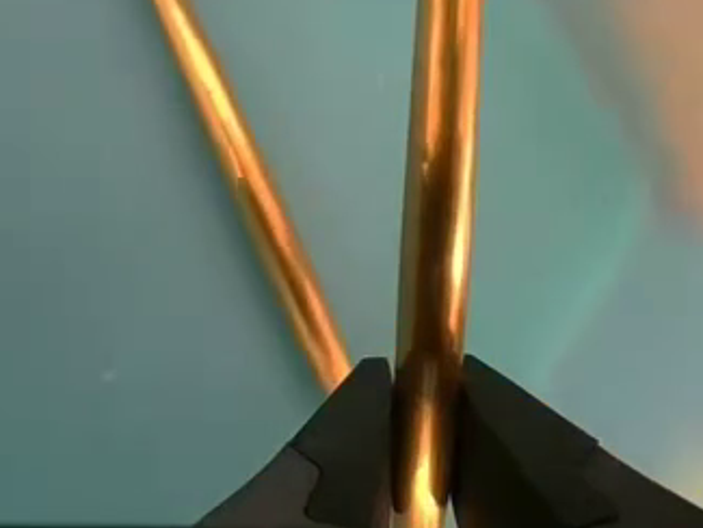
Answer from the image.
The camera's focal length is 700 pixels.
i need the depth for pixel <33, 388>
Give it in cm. 10.5 cm
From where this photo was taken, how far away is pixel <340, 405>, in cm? 8.6 cm
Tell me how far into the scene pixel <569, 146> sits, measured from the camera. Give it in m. 0.158 m
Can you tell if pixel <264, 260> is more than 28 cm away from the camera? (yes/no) No
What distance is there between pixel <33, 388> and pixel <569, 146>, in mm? 120 mm
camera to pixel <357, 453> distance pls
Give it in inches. 2.9 in
